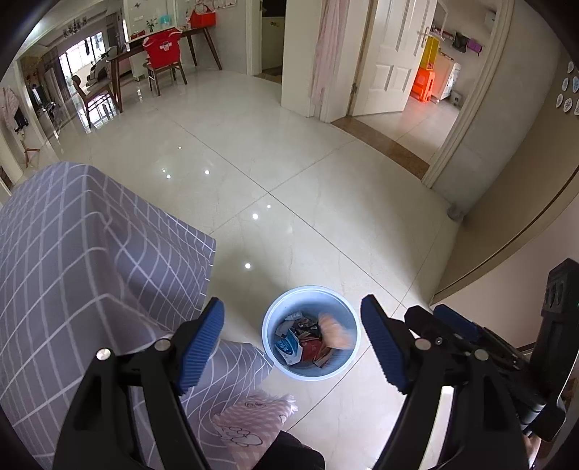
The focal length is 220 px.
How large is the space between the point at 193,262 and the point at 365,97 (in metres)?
1.780

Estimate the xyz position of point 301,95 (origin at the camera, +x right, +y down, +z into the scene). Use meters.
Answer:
(0.070, -1.060, 1.365)

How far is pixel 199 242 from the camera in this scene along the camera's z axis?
46.6 centimetres

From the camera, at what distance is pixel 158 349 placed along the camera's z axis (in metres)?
0.069

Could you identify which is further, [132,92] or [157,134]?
[132,92]

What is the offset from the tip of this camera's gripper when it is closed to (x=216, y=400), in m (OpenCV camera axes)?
(-0.090, 0.156, 0.076)

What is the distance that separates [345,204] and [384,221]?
216 mm

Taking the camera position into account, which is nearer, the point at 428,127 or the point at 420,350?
the point at 420,350

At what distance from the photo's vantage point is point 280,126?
1401mm

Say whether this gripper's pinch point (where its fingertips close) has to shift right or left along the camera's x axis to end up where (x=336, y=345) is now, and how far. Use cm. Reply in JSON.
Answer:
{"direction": "right", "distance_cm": 12.1}

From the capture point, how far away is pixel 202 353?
0.275 ft

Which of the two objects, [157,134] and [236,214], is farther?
[157,134]

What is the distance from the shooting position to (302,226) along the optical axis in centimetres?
97.7

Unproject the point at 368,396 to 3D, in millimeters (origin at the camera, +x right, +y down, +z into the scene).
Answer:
(279, 558, 627)

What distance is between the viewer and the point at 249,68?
6.430 ft

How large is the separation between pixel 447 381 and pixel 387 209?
1.111 metres

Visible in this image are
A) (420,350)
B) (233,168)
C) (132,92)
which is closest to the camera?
(420,350)

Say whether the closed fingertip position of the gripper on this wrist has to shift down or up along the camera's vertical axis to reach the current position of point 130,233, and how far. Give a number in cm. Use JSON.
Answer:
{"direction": "up", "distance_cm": 4.3}

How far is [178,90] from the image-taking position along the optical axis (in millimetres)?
1848

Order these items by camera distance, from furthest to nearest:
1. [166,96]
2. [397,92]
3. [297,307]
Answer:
[166,96]
[397,92]
[297,307]

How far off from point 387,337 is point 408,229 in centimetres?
107.8

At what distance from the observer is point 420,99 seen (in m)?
2.159

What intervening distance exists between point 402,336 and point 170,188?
4.092 ft

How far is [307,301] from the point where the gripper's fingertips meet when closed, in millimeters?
521

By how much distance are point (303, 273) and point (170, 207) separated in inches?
28.74

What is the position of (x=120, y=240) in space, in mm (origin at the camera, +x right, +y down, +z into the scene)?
(-159, -1, 162)

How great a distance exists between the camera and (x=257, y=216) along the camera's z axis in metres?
0.988
